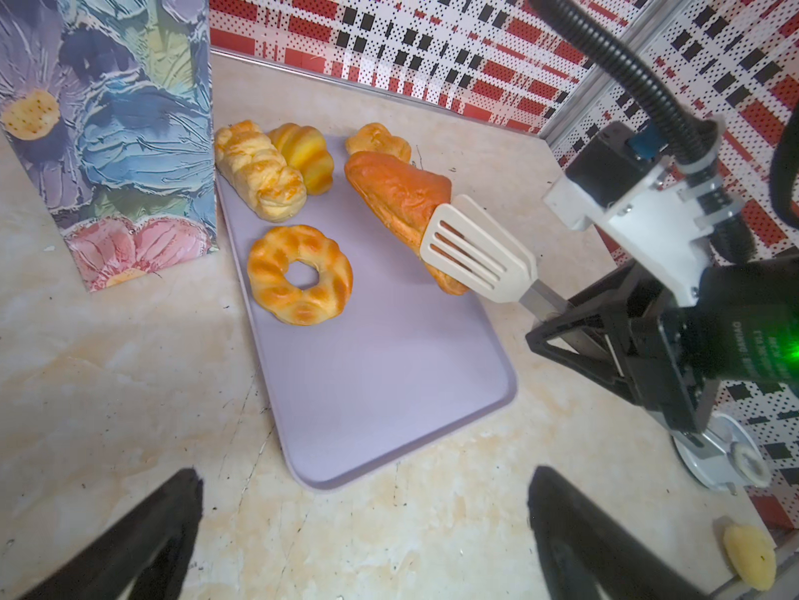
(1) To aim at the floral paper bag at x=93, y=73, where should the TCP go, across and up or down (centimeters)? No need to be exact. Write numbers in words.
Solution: Left by thirteen centimetres, up by ten centimetres
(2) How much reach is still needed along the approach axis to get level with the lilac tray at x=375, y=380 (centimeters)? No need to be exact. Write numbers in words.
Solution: Twenty centimetres
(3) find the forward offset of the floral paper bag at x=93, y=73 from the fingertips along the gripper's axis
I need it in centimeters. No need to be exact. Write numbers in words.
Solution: Fourteen centimetres
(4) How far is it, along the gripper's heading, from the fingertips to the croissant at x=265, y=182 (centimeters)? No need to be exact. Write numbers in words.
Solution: Thirty centimetres
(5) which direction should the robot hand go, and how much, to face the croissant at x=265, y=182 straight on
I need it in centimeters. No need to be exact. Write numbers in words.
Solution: Left by ten centimetres, up by three centimetres
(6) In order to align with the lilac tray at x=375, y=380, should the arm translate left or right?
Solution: Right
